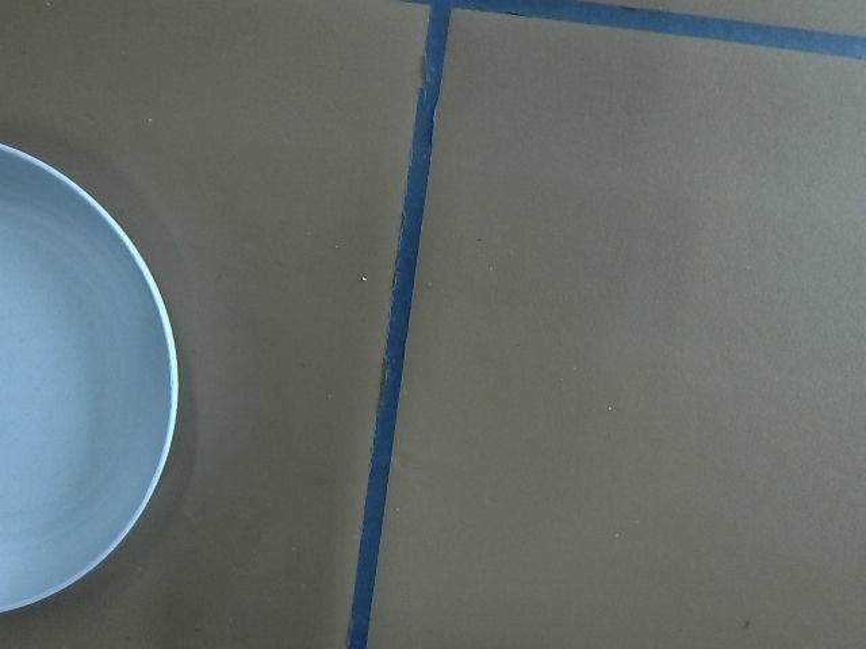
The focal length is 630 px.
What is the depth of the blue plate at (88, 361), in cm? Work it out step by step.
Physical span ≈ 17.2 cm
Edge pixels: (88, 196), (88, 569)
Span in pixels = 569 - 196 = 373 px
Depth = focal length × physical span / span in pixels = 630 × 17.2 / 373 = 29.1 cm
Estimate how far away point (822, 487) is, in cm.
30.6
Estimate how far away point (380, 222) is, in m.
0.303
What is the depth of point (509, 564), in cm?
31.2
